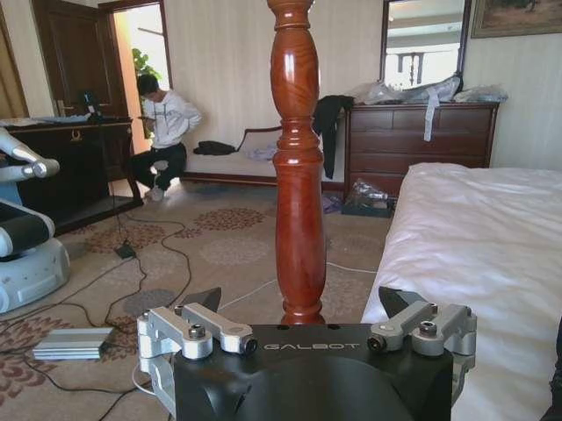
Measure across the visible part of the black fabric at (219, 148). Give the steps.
True span ~ 41.2 cm
Endpoints: (199, 147), (235, 149)
Span in the image = sqrt((235 - 199)**2 + (149 - 147)**2) = 36 px
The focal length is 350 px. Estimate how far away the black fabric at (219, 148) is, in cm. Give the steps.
Depth = focal length * true span / span in the image = 350 * 41.2 / 36 = 400.6 cm
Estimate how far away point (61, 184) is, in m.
2.767
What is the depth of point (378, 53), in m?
3.222
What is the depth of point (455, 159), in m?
2.816
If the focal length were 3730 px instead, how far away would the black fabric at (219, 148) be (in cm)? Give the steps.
Depth = focal length * true span / span in the image = 3730 * 41.2 / 36 = 4268.8 cm
